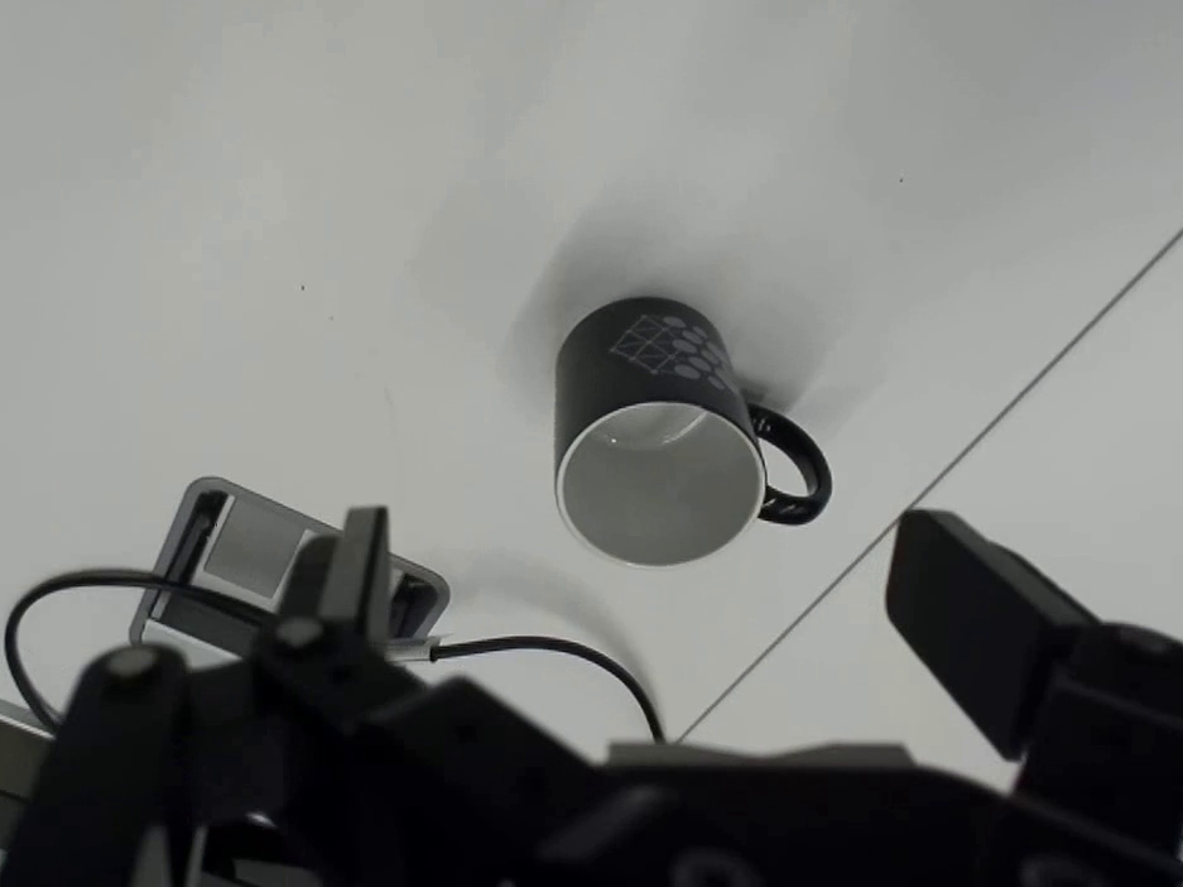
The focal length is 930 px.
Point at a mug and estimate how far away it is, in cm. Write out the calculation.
Location: (663, 490)
Edge pixels: (630, 299), (714, 550)
Size in pixels = √((714 - 630)² + (550 - 299)²) = 265 px
Real size ≈ 11.9 cm
Distance = focal length × real size / size in pixels = 930 × 11.9 / 265 = 41.8 cm
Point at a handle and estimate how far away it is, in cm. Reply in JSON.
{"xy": [787, 509], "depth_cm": 39.6}
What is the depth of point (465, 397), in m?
0.473
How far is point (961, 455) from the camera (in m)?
0.465
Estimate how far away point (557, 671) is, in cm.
57.1
